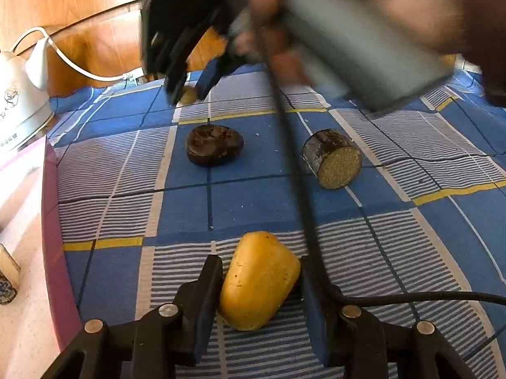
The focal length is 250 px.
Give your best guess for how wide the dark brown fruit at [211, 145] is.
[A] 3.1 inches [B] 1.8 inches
[B] 1.8 inches
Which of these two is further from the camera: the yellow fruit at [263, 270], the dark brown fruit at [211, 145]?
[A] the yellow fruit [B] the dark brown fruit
[B] the dark brown fruit
